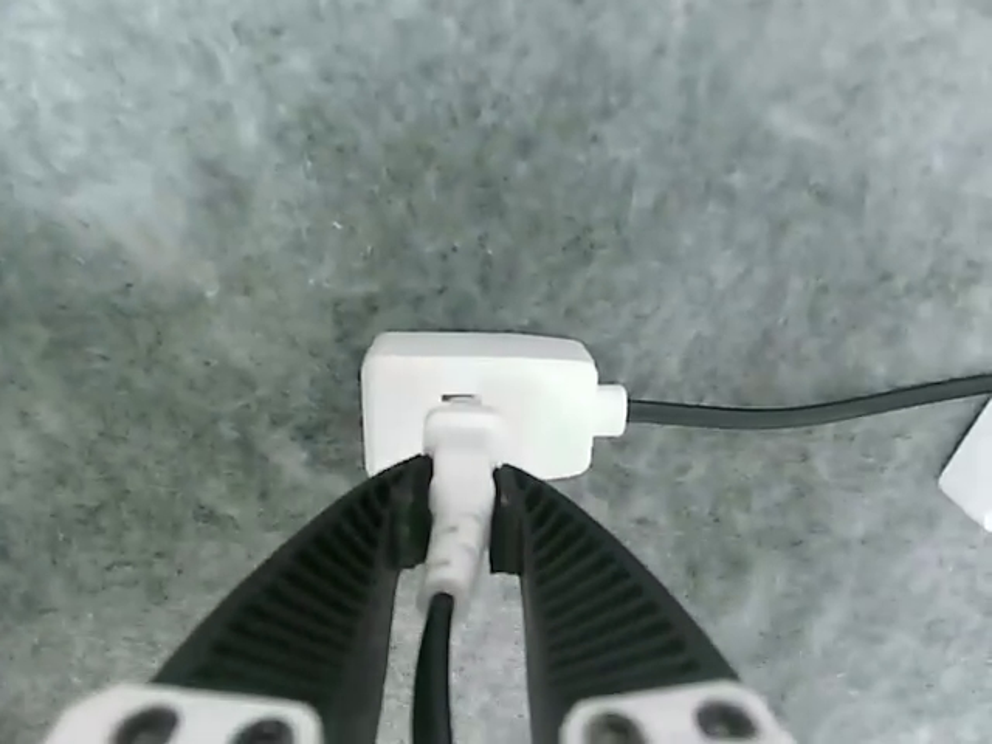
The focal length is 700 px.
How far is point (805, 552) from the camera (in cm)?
18.3
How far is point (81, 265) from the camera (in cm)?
15.1
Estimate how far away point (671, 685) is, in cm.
8.1
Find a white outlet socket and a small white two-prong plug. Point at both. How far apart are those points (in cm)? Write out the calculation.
White outlet socket: pixel (481, 406), depth ≈ 14.0 cm
Small white two-prong plug: pixel (461, 465), depth ≈ 13.0 cm
Difference in the image plane ≈ 1.1 cm
Depth difference = 14.0 - 13.0 = 1.0 cm
Straight-line distance = √(difference in the image plane² + depth difference²) = √(1.1² + 1.0²) = 1.5 cm
